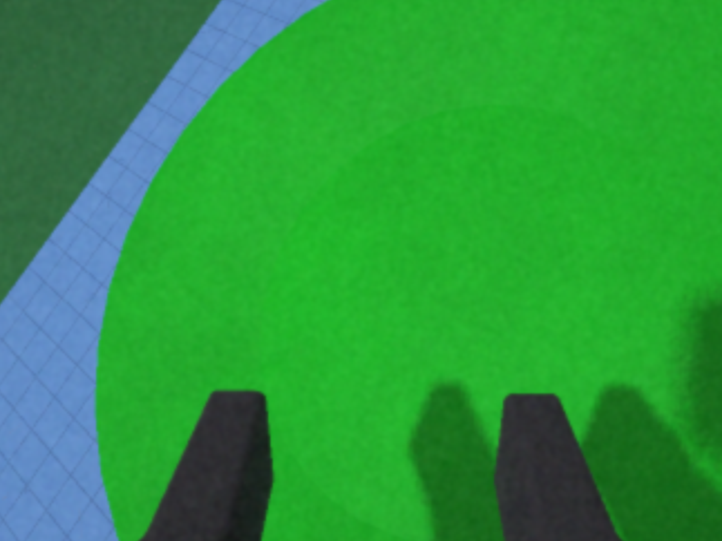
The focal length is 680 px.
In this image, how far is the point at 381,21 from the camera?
0.23 m

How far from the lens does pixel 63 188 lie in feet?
0.99

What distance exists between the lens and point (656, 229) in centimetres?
18.2

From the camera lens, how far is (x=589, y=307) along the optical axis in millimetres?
183

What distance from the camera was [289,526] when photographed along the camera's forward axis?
0.640 feet

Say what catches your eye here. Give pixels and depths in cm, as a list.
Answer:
- plate (577, 255): 18.9 cm

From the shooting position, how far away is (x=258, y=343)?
0.23 meters

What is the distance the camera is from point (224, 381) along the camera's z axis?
0.726ft

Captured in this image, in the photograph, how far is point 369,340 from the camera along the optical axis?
8.21 inches
